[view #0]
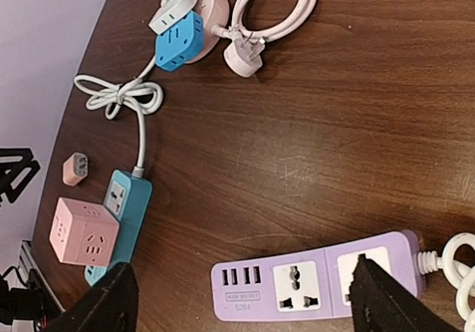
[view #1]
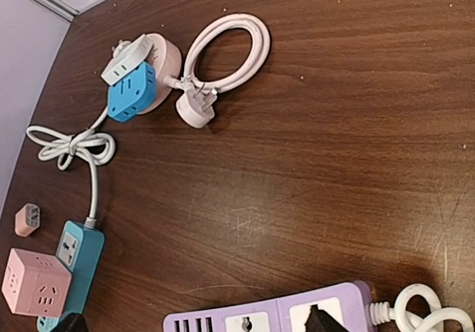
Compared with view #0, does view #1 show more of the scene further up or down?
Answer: up
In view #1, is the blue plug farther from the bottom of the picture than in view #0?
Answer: no
